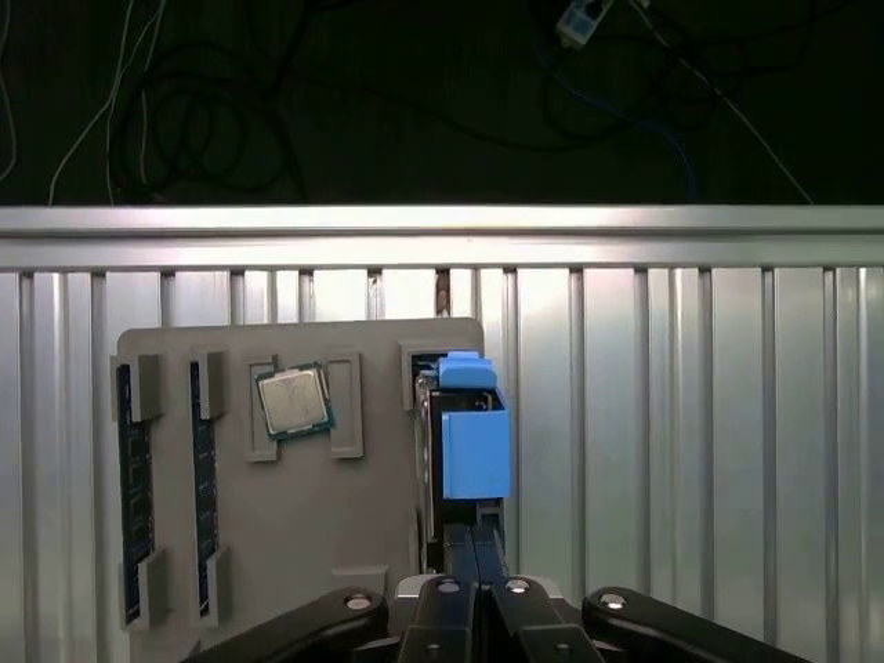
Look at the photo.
Any idea how wide the processor chip at x=293, y=394 is? -> 3.6 centimetres
If I'm looking through this camera, how far away is the processor chip at x=293, y=394? -> 29.6 centimetres
